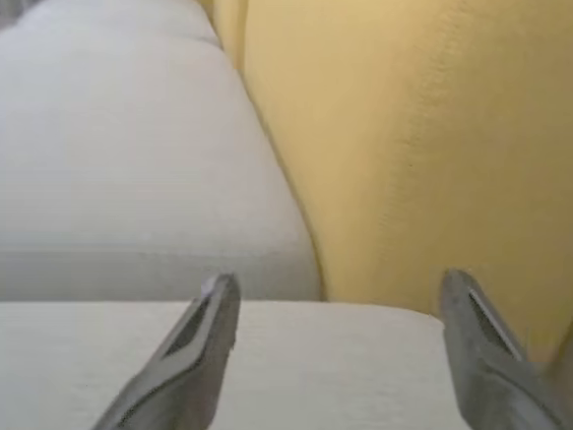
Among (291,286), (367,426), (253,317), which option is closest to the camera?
(367,426)

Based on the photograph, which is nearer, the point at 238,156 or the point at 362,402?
the point at 362,402

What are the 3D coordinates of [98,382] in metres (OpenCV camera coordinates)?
(-0.107, 0.096, 0.290)

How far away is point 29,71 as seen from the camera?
847 mm

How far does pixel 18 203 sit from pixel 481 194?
1.447 feet

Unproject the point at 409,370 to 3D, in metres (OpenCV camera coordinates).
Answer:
(0.087, 0.110, 0.342)

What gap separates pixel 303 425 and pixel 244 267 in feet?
0.832

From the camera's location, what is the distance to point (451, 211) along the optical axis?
46.0cm

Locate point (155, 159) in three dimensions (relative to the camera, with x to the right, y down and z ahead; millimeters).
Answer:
(-155, -66, 624)

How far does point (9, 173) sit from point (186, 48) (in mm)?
799

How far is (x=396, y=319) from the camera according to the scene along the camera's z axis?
0.407 metres

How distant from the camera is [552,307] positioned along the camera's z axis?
0.549 meters

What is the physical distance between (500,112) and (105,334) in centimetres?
35.5

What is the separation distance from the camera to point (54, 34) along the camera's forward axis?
1118 mm

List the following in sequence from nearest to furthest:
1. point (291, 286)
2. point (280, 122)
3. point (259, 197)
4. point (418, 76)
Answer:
point (418, 76), point (291, 286), point (259, 197), point (280, 122)

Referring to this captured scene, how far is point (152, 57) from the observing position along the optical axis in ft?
3.553

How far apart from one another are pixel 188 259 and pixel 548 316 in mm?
413

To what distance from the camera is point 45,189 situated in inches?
20.85

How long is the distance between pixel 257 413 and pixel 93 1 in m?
1.707

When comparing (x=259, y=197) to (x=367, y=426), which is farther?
(x=259, y=197)

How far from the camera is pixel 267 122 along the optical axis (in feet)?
3.254

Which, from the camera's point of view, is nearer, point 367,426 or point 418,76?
point 367,426

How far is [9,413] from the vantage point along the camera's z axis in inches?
10.29
